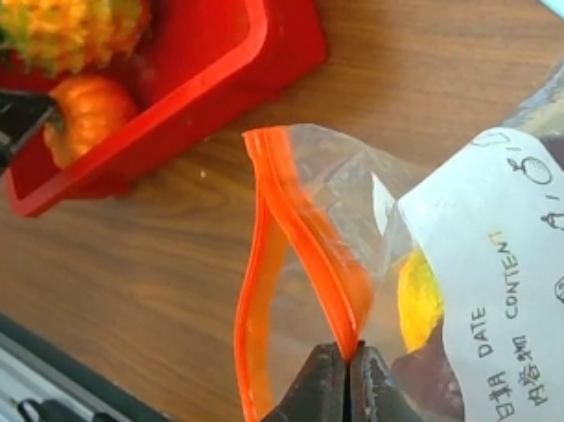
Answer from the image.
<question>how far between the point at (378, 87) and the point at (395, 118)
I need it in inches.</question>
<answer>Looks like 0.9 inches.</answer>
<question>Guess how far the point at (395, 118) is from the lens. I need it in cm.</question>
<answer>Estimated at 43.6 centimeters.</answer>
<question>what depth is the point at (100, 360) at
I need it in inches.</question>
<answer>It's roughly 25.1 inches from the lens.</answer>
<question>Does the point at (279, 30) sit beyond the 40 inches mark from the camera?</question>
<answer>no</answer>
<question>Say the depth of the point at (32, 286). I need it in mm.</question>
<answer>Around 714 millimeters.</answer>
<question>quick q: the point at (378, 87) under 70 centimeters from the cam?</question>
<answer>yes</answer>
